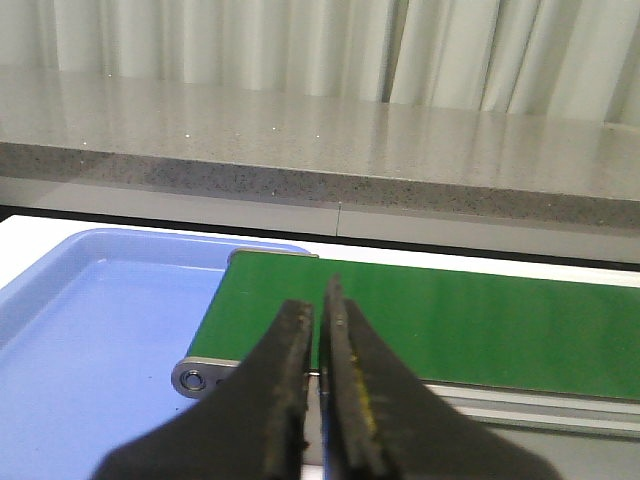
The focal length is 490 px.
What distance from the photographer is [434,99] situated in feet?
3.705

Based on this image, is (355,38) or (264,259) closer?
(264,259)

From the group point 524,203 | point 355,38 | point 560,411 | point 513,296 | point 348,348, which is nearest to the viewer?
point 348,348

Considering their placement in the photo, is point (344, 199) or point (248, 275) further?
point (344, 199)

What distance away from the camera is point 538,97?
3.714 ft

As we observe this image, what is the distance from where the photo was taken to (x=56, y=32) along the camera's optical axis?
110.6 centimetres

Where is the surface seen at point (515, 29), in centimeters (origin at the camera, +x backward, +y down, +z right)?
(-107.0, -40.7, 42.1)

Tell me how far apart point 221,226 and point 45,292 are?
0.230m

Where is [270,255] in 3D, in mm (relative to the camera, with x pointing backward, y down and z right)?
(-434, 33, -45)

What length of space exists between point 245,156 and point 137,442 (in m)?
0.586

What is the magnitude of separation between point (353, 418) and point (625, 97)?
4.267ft

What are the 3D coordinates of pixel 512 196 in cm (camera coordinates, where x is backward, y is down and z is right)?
(-59.3, -2.6, 23.1)

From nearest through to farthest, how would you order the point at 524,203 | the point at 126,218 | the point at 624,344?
the point at 624,344, the point at 524,203, the point at 126,218

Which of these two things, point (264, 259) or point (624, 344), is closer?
point (624, 344)

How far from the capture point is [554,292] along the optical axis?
1.362ft

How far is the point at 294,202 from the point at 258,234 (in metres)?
0.068

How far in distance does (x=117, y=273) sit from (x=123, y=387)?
17.8 centimetres

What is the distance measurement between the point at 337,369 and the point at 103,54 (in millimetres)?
1226

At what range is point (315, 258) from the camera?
1.440 ft

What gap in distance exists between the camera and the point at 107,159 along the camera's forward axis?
600 millimetres

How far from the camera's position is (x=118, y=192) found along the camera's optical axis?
24.47 inches

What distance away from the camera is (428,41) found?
42.72 inches

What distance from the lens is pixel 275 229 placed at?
2.086ft
